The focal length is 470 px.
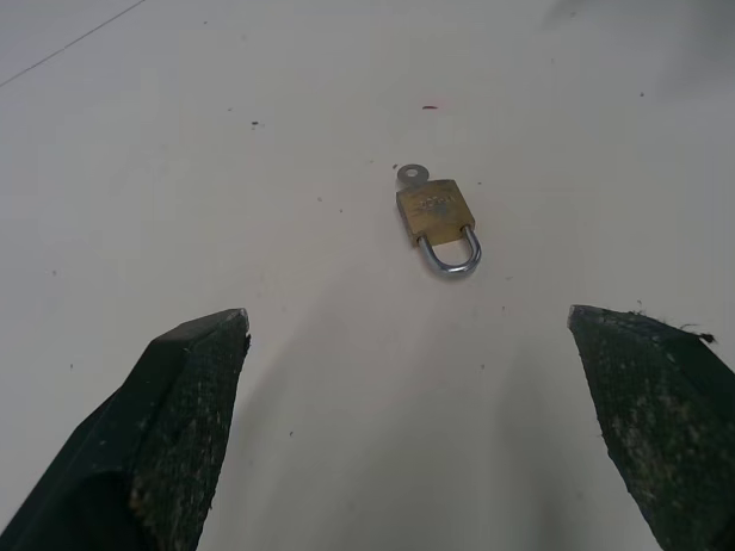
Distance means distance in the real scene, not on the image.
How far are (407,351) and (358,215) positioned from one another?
0.204 ft

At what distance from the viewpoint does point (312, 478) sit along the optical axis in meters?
0.13

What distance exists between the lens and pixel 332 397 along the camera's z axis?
0.14m

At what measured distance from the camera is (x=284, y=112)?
0.23 meters

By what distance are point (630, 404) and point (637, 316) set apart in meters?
0.02

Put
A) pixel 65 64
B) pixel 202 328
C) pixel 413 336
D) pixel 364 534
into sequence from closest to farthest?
pixel 202 328
pixel 364 534
pixel 413 336
pixel 65 64

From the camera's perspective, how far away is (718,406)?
0.06 m

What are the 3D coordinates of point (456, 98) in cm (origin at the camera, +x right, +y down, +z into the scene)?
(4.2, -8.4, 22.2)

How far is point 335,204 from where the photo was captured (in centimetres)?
19.1

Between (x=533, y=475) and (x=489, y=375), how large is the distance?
0.101 feet

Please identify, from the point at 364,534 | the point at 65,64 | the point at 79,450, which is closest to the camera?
the point at 79,450

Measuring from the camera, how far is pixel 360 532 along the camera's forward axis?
0.12m

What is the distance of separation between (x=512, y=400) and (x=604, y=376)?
2.01 inches

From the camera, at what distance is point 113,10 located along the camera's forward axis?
1.044 feet

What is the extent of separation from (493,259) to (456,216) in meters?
0.02

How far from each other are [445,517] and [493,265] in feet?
0.28

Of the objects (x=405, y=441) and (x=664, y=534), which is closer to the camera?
(x=664, y=534)

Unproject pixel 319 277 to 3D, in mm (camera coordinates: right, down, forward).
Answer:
(-17, 1, 171)

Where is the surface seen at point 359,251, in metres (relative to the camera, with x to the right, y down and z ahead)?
(-0.003, -0.009, 0.176)

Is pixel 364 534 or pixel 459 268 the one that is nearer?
pixel 364 534

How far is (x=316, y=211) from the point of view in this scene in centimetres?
19.0

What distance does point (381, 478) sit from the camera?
0.13 meters

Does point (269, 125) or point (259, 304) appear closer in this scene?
point (259, 304)
